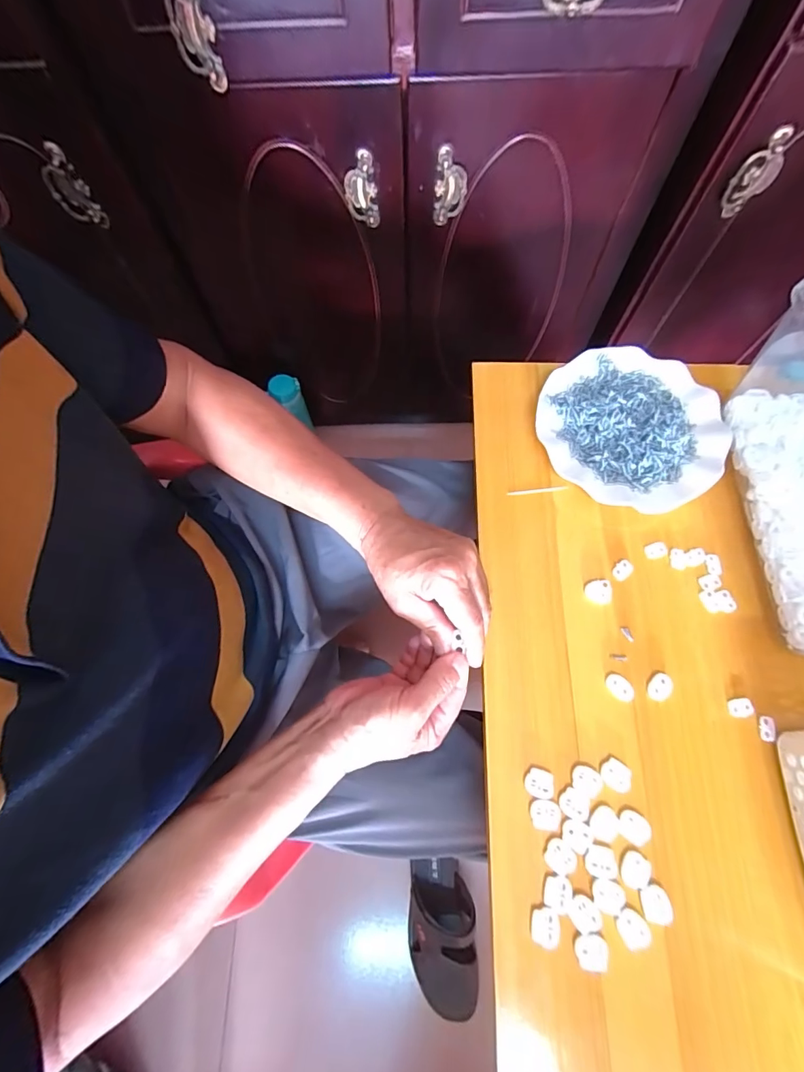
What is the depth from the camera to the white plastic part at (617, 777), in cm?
34.2
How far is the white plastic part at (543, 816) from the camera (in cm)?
33.5
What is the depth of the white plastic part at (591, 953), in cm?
30.5
